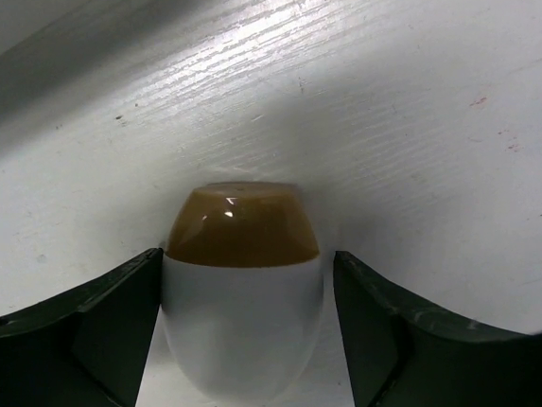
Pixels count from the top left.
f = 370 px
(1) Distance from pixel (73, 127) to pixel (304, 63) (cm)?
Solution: Best guess: 8.7 centimeters.
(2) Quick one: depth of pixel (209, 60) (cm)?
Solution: The camera is 12.8 centimeters from pixel (209, 60).
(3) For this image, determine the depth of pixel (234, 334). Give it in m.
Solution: 0.133 meters, roughly.
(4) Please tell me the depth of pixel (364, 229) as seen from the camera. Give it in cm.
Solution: About 14.6 centimeters.
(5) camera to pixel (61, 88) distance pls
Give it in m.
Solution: Maybe 0.131 meters.
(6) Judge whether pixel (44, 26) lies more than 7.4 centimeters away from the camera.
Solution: yes
